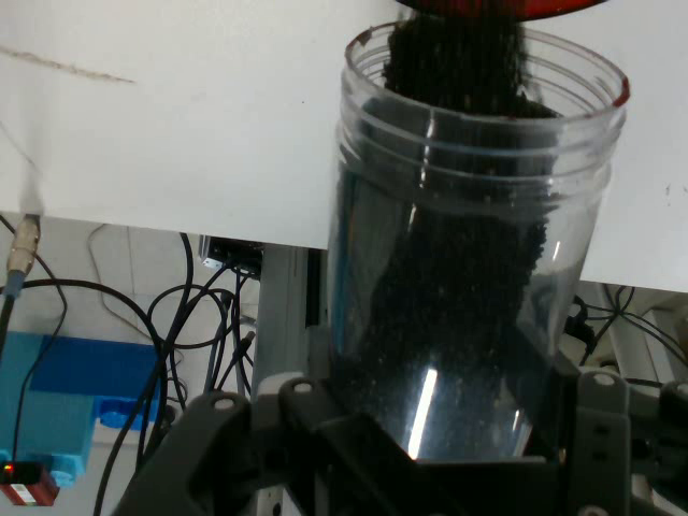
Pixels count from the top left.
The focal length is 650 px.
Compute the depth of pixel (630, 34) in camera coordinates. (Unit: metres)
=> 0.324
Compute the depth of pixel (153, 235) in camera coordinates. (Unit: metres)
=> 1.290
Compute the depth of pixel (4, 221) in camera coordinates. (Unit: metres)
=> 1.272
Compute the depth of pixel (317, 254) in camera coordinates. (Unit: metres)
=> 0.715
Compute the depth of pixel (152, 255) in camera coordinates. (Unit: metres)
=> 1.333
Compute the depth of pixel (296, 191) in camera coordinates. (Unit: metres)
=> 0.411
